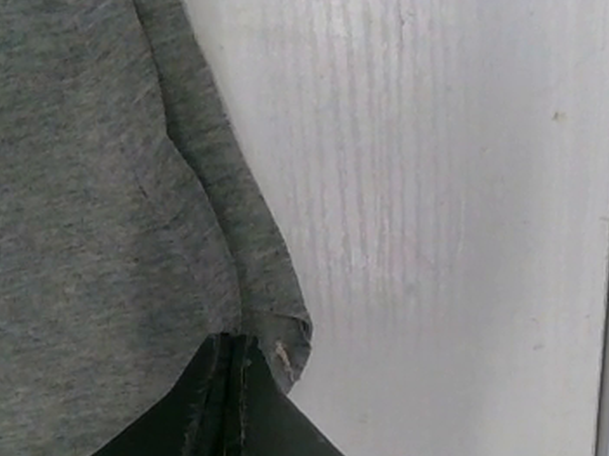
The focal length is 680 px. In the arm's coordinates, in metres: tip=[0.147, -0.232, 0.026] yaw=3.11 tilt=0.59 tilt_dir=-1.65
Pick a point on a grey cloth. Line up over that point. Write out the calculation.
Grey cloth: at (276, 316)
Spot straight below the gripper: (238, 321)
Gap right in the picture ≈ 0.009 m
Gap up in the picture ≈ 0.001 m
Picture right, in the arm's axes = (cos(yaw), sin(yaw)) = (cos(3.11), sin(3.11)) = (-1.000, 0.032)
Picture up, in the arm's axes = (-sin(yaw), cos(yaw)) = (-0.032, -1.000)
Move = gap right * picture right + gap up * picture up = 0.009 * (-1.000, 0.032) + 0.001 * (-0.032, -1.000) = (-0.009, -0.001) m
Goal = tip + move = (0.147, -0.232) + (-0.009, -0.001) = (0.138, -0.233) m
Length of the move = sqrt((-0.009)^2 + (-0.001)^2) = 0.009 m
Already lined up (within 0.02 m)? 0.009 < 0.02, so yes
